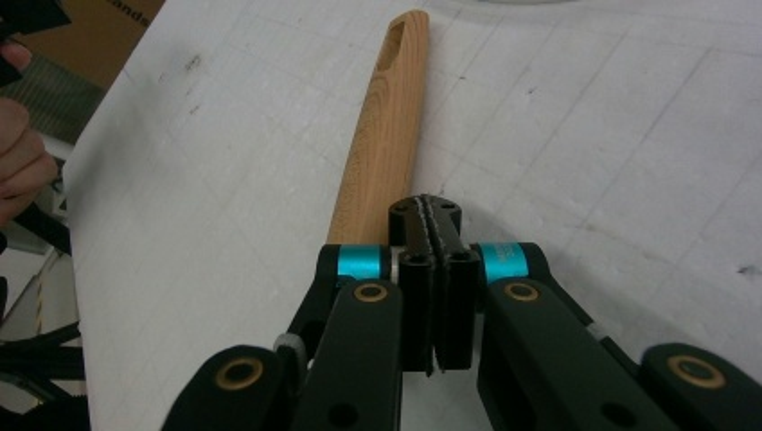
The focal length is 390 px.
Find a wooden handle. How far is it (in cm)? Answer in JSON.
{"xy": [381, 151], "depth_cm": 10.6}
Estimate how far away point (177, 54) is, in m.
0.312
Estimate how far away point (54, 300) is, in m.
2.048
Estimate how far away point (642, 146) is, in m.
0.088
